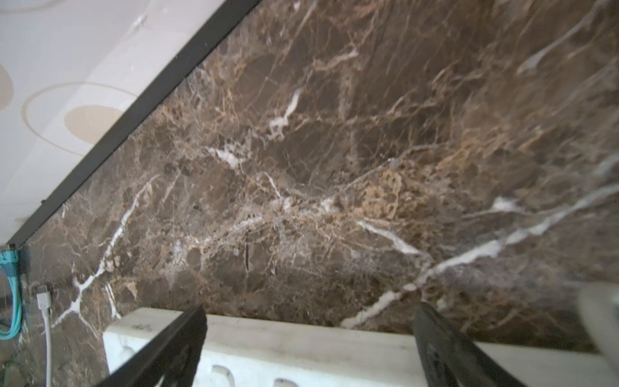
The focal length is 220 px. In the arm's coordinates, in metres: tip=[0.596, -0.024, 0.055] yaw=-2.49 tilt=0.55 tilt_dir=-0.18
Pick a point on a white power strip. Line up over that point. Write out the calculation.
White power strip: at (254, 352)
Spot straight below the gripper: (330, 278)
Gap right in the picture ~ -0.033 m
Gap up in the picture ~ -0.032 m
Picture right, in the arm's axes = (cos(yaw), sin(yaw)) = (cos(-2.49), sin(-2.49)) = (-0.795, -0.606)
Picture up, in the arm's axes = (-sin(yaw), cos(yaw)) = (0.606, -0.795)
Move = gap right * picture right + gap up * picture up = -0.033 * (-0.795, -0.606) + (-0.032) * (0.606, -0.795) = (0.007, 0.045) m
Goal = tip + move = (0.596, -0.024) + (0.007, 0.045) = (0.603, 0.021) m
Length of the move = sqrt(0.007**2 + 0.045**2) = 0.046 m
Lined up before moving (within 0.02 m)? 0.046 >= 0.02, so no
